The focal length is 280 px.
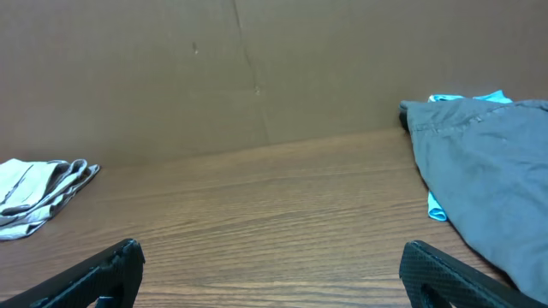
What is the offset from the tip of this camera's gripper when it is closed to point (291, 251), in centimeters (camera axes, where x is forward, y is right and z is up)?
(24.7, 2.5, -8.6)

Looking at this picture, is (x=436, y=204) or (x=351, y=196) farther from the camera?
(x=351, y=196)

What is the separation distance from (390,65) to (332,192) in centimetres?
29.2

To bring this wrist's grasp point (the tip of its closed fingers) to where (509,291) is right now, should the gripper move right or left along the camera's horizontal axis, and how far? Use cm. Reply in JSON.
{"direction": "right", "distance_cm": 5.2}

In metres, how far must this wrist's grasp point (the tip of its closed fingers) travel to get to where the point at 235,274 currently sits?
0.26

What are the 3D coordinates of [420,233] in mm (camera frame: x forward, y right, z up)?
(324, 176, -96)

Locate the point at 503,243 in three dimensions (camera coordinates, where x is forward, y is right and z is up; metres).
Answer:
(0.266, 0.224, -0.088)

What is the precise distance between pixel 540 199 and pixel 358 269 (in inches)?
7.78

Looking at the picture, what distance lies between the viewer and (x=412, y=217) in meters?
0.35

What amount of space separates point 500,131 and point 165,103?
0.61 m

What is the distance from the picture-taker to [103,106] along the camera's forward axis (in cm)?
63.5

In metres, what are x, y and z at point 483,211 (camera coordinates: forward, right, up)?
(0.304, 0.234, -0.065)

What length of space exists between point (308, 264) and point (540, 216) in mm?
234

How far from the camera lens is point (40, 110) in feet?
2.16

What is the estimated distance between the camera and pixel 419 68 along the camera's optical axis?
0.54m

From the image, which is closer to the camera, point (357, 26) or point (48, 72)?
point (357, 26)

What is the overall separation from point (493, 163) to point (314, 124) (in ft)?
1.10

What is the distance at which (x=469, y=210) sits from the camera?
0.31 m

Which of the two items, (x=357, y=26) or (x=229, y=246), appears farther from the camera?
(x=357, y=26)

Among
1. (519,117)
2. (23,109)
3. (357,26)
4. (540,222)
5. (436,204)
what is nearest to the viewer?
(540,222)

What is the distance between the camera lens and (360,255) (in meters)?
0.32

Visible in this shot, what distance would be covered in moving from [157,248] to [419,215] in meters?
0.36

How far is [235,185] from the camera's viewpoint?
516mm

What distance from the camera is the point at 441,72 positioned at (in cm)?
54.4

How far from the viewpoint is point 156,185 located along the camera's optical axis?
584 mm

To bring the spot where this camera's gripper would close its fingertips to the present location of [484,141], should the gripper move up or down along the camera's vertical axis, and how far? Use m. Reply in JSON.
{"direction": "up", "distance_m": 0.051}

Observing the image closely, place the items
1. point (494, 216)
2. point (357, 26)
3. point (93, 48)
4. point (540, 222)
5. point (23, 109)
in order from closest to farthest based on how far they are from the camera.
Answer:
point (540, 222) → point (494, 216) → point (357, 26) → point (93, 48) → point (23, 109)
